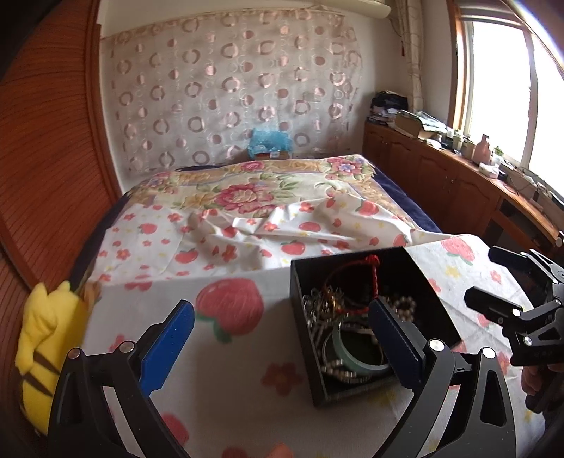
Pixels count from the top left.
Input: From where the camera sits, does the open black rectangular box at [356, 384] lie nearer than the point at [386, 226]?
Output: yes
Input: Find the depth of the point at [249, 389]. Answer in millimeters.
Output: The depth is 154mm.
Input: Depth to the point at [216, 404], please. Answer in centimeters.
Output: Looks like 14cm.
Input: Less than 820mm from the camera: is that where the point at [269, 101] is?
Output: no
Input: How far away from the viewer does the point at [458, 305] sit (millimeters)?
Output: That's 206mm.
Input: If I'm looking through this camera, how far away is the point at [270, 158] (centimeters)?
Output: The point at [270, 158] sits about 167cm away.
